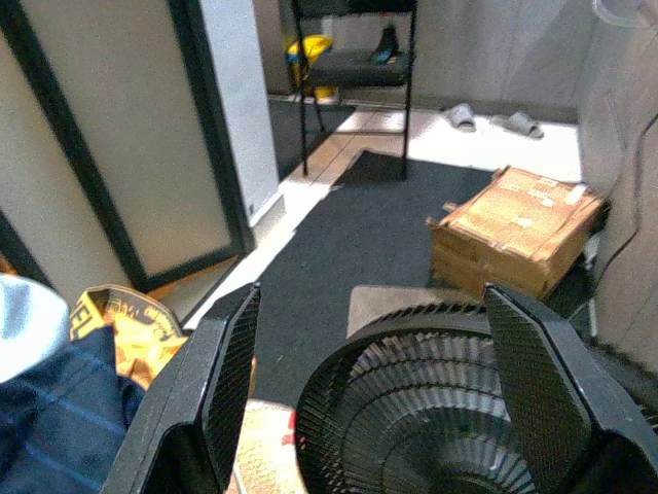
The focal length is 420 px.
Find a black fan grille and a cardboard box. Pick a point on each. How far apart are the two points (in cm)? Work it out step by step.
Black fan grille: pixel (224, 406), depth: about 8.0 cm
Cardboard box: pixel (519, 234), depth: about 95.9 cm
Difference across the image: about 46.0 cm
Depth difference = 95.9 - 8.0 = 87.9 cm
Straight-line distance = sqrt(difference across the image^2 + depth difference^2) = sqrt(46.0^2 + 87.9^2) = 99.2 cm
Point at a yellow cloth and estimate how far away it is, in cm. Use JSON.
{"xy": [149, 337], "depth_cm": 35.3}
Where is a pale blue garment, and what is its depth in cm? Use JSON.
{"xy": [33, 311], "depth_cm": 24.8}
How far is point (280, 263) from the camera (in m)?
1.22
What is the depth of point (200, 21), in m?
0.90
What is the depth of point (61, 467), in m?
0.20
